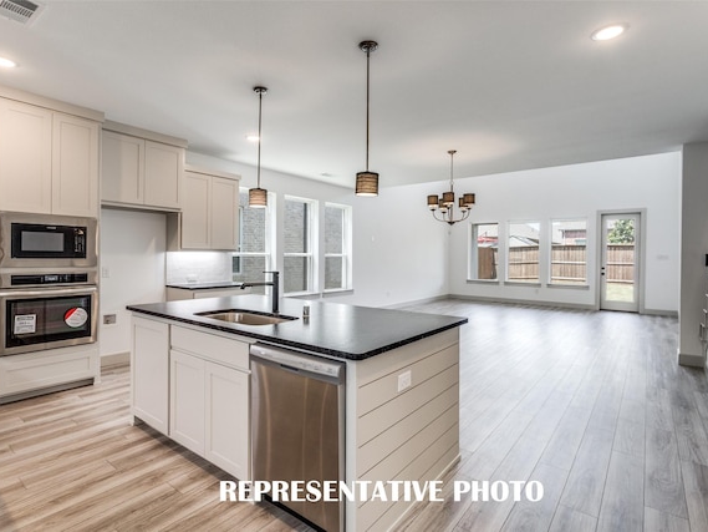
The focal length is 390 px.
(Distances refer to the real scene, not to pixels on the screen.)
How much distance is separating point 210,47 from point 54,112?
1.93 metres

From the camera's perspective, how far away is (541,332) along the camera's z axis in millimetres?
6616

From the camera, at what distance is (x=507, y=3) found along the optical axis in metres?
2.16

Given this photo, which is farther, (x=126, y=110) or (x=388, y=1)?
(x=126, y=110)

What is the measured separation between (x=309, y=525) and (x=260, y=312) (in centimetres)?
131

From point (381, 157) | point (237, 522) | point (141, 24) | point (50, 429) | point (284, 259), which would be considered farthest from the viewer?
point (284, 259)

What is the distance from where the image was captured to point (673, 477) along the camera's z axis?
2.34 metres

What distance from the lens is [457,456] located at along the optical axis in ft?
8.18

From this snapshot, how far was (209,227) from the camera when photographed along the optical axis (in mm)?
5022

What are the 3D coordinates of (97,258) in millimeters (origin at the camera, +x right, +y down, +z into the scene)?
(-2516, -73, 3765)

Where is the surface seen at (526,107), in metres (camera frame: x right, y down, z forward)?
(1.60, -1.46, 3.68)

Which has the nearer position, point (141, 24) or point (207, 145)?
point (141, 24)

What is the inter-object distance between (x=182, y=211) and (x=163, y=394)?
268 centimetres

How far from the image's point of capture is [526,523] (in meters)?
1.94

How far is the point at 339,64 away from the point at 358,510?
2.75 metres

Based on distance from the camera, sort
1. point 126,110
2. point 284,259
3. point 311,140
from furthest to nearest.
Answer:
point 284,259, point 311,140, point 126,110

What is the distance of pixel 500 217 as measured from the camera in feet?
35.2

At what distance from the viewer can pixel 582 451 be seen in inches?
104

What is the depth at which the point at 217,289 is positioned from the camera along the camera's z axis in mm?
4809

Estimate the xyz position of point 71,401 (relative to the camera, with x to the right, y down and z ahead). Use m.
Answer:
(-2.50, 1.20, 3.39)

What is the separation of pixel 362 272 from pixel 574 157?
4.30 metres

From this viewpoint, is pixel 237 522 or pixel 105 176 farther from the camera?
pixel 105 176

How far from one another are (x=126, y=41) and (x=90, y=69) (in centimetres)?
62
